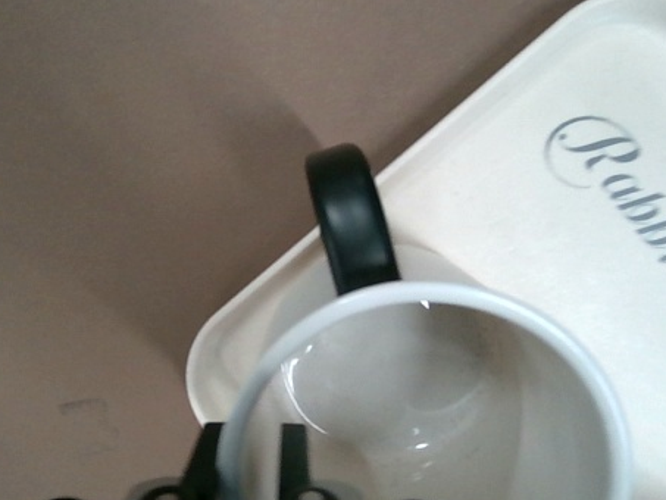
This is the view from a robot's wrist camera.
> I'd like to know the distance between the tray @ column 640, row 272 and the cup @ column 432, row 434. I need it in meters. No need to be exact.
0.09 m
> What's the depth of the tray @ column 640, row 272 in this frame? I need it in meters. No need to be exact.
It's roughly 0.21 m from the lens.
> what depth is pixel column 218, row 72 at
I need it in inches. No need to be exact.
8 in.
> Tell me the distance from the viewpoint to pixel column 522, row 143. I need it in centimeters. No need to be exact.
The depth is 20 cm.
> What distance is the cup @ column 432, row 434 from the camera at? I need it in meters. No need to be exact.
Somewhere near 0.21 m.
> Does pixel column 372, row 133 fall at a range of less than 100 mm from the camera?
no
